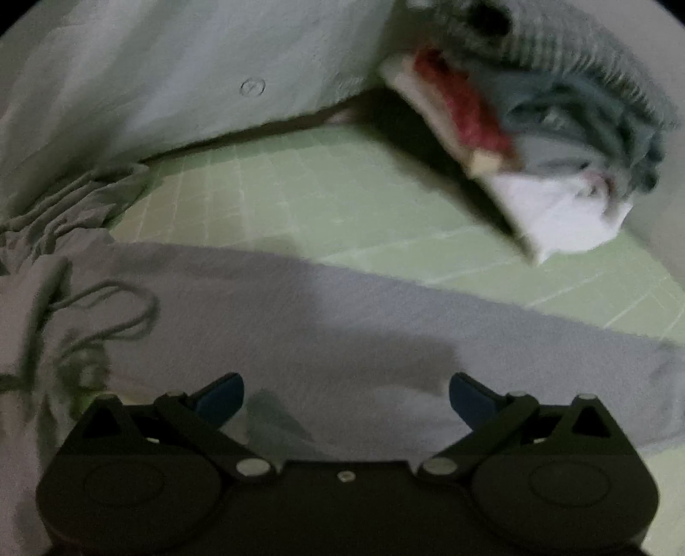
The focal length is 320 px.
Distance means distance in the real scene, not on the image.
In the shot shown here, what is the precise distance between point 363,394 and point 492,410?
3.26 inches

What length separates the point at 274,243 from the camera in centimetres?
24.9

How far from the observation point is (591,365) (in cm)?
17.4

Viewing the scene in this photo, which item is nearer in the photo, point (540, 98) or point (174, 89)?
point (540, 98)

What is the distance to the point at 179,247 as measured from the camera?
241 mm

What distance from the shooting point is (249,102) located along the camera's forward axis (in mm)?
325

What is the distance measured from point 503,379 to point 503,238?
0.15 meters

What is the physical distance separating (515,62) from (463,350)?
0.695 ft

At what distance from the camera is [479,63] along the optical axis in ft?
0.66

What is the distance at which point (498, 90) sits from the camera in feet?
0.59

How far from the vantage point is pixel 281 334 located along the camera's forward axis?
0.617 feet

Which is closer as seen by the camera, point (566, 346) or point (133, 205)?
point (566, 346)

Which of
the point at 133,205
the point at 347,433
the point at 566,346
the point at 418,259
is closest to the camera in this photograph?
the point at 347,433

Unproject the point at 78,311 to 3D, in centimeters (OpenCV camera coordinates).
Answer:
(-20.6, 0.9, 17.7)

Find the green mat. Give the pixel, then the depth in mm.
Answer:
(325, 200), 295 mm

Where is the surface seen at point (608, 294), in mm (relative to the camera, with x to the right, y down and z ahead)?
(243, -4, 225)

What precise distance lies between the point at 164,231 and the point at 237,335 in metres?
0.15

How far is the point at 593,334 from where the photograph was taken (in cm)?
19.3
